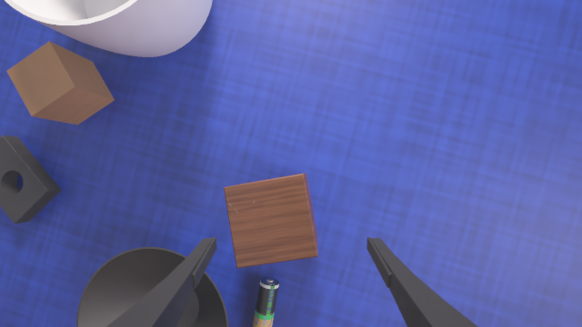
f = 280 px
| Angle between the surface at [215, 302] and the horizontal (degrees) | 44 |
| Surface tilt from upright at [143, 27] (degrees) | 3 |
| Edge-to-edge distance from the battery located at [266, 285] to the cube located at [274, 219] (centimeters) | 2 |
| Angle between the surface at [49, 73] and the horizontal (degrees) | 0 |
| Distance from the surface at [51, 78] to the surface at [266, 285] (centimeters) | 21 |
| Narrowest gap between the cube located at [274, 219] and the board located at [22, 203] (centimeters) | 15 |
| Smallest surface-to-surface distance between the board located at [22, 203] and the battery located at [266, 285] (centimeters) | 18 |
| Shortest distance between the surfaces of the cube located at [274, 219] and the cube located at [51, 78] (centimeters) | 13 |
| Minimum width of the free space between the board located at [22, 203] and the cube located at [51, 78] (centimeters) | 5 |
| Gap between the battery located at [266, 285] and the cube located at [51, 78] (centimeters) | 19 |
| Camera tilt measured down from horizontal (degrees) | 85 |
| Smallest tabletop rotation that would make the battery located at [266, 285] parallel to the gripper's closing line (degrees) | 80 |
